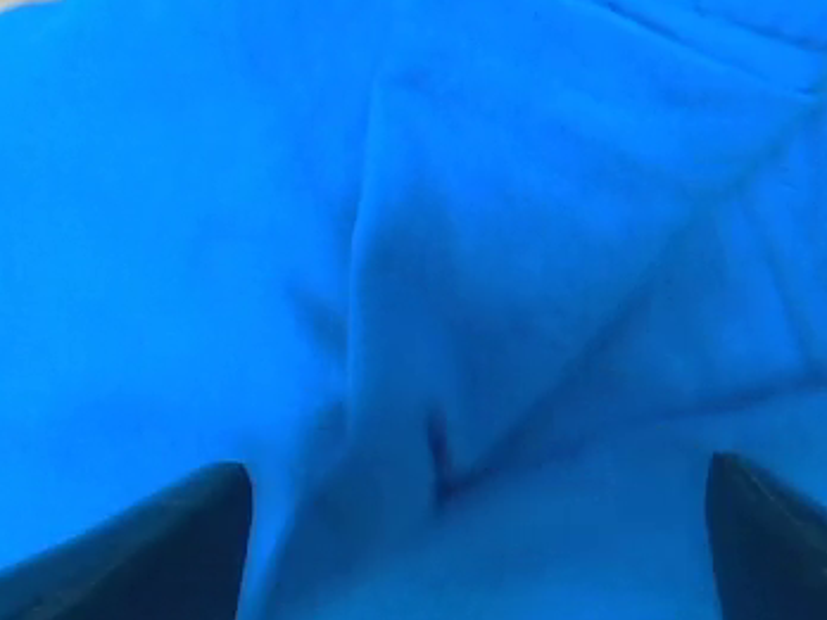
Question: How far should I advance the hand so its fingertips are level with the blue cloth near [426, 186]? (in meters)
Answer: approx. 0.043 meters

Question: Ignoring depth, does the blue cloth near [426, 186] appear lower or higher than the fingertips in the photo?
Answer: higher

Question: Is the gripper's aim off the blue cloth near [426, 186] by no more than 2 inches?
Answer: yes

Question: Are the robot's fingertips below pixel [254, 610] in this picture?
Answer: no

